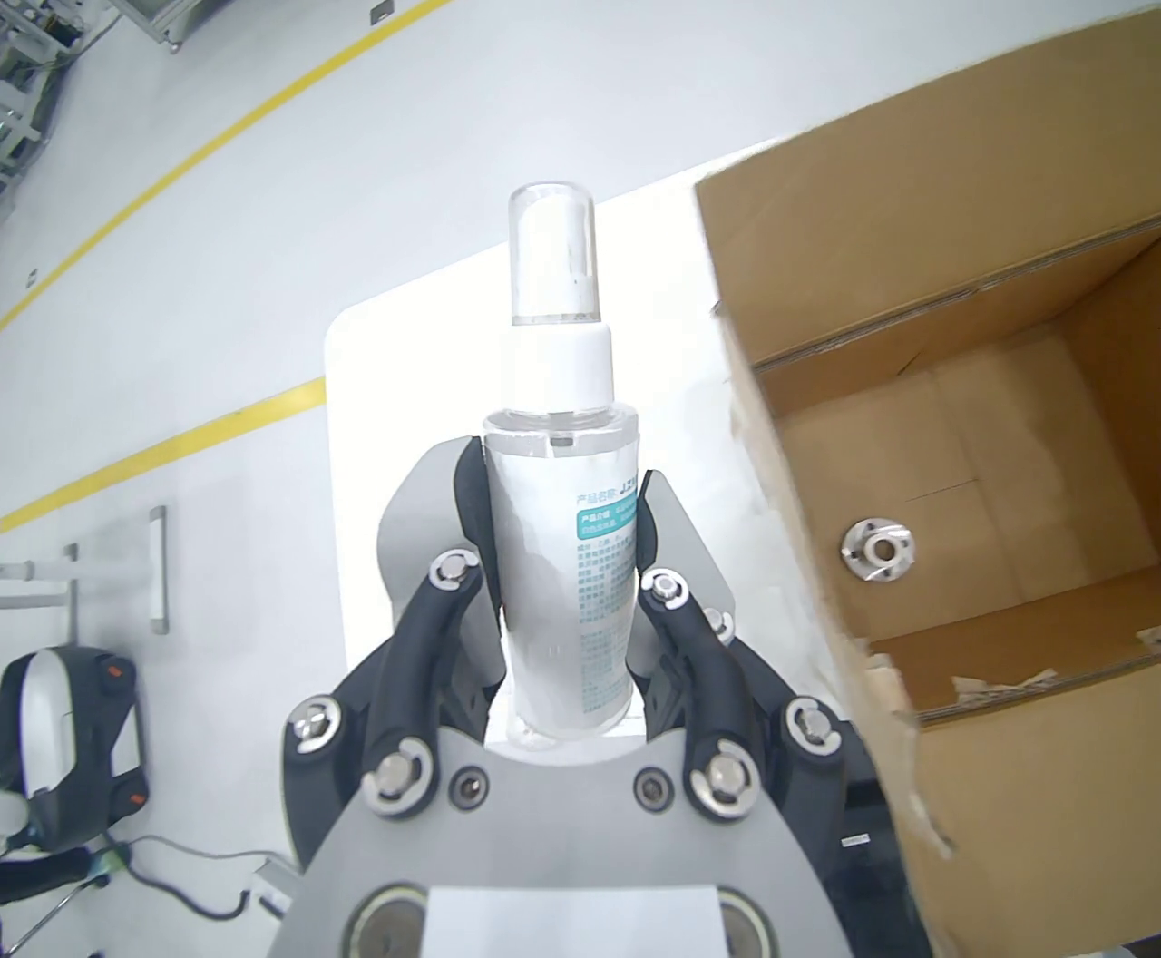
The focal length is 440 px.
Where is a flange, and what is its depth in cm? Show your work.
Position in the image: (875, 548)
Endpoints: (878, 518), (878, 581)
Apparent span = 581 - 518 = 63 px
Physical span ≈ 5.6 cm
Depth = focal length × physical span / apparent span = 440 × 5.6 / 63 = 39.1 cm
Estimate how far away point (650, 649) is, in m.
0.088
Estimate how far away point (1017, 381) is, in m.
0.358
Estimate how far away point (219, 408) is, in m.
1.523
